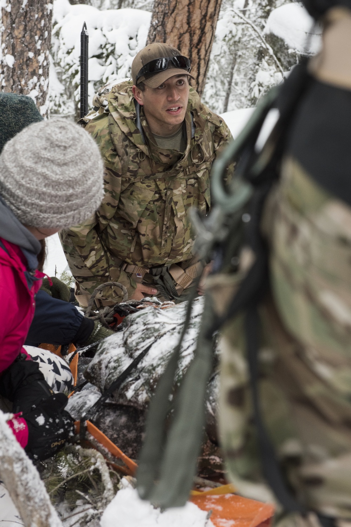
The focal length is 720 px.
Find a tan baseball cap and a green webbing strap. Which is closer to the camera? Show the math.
Tan baseball cap: at (152, 56), depth ≈ 285.9 cm
Green webbing strap: at (190, 399), depth ≈ 131.8 cm
Compare the depths: 131.8 < 285.9
Answer: green webbing strap
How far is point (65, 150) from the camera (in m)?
1.89
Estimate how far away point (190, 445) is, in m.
1.31
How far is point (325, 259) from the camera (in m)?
1.20
